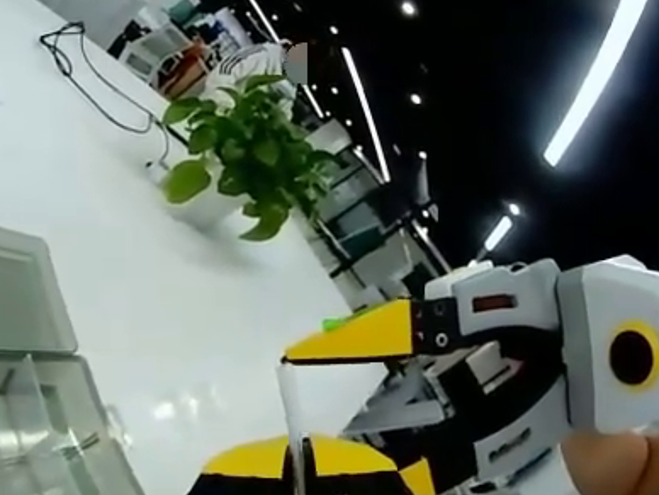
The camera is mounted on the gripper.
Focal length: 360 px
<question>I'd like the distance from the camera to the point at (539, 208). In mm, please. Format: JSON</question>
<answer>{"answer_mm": 3585}</answer>
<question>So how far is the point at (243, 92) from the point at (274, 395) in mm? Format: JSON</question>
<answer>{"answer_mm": 553}</answer>
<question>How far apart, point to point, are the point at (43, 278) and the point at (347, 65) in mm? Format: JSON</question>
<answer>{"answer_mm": 5279}</answer>
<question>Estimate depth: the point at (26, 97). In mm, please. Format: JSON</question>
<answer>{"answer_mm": 347}</answer>
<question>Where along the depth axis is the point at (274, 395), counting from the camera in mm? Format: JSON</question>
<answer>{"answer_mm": 523}</answer>
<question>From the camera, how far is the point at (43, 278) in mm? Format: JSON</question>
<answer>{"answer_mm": 223}</answer>
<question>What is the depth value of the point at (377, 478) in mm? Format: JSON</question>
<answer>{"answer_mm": 74}</answer>
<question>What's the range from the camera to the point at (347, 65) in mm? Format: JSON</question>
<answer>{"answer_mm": 4746}</answer>
